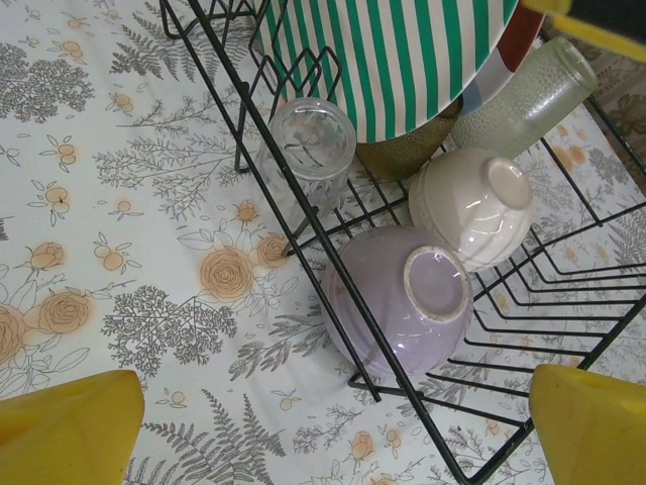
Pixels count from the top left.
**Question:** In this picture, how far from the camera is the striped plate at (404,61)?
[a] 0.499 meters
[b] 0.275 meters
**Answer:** [b] 0.275 meters

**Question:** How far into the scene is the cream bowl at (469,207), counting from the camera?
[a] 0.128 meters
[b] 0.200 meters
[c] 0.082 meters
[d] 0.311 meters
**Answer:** [d] 0.311 meters

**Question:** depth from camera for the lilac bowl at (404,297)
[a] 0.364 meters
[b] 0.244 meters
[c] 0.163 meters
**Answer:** [b] 0.244 meters

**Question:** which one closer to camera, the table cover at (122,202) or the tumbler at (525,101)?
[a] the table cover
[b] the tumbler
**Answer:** [a] the table cover

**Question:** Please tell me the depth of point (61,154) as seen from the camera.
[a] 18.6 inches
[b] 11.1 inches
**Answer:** [b] 11.1 inches

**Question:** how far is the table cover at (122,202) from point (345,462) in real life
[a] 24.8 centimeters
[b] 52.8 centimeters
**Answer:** [a] 24.8 centimeters

